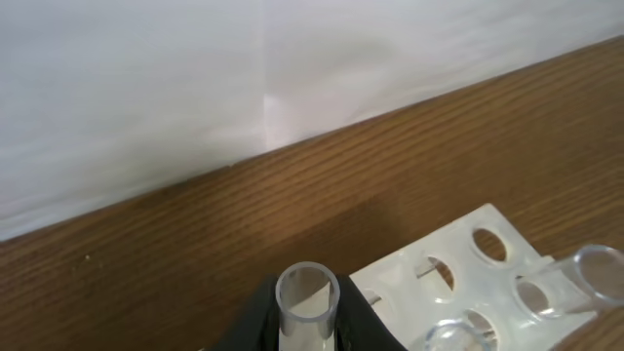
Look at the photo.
Input: Please tell me whether the white perforated plastic rack at pixel (450, 243) or pixel (96, 182) is farther from the camera.
Output: pixel (96, 182)
Input: Quick one: depth of pixel (92, 77) in millimetres?
Output: about 167 millimetres
Input: Looking at this photo, what's the depth of pixel (408, 95) in millimetres?
Output: about 304 millimetres
Input: Work out how far pixel (76, 303) is from the camera's viewpoint. I need it in millimetres.
Output: about 198 millimetres
